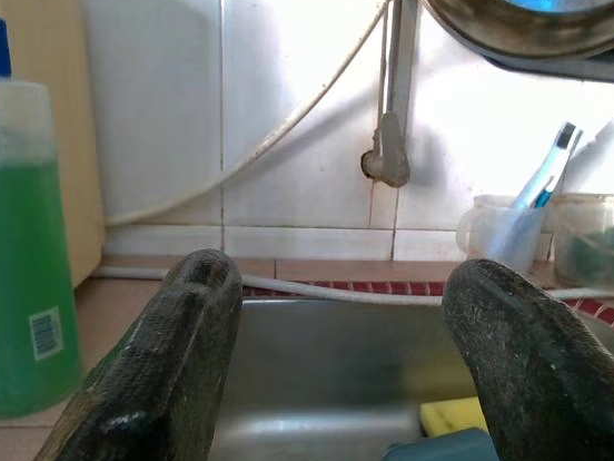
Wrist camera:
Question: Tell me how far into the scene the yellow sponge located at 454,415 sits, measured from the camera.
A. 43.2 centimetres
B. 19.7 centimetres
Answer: A.

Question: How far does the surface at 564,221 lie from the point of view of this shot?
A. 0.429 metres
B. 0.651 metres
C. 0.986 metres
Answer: A.

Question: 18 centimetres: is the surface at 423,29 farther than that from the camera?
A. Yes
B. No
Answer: A.

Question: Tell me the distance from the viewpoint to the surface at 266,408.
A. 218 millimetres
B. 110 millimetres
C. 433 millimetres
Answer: C.

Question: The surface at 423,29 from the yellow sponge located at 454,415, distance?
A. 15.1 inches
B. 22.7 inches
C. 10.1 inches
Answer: A.

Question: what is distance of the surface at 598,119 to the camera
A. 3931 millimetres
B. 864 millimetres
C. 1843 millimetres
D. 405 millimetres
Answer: D.

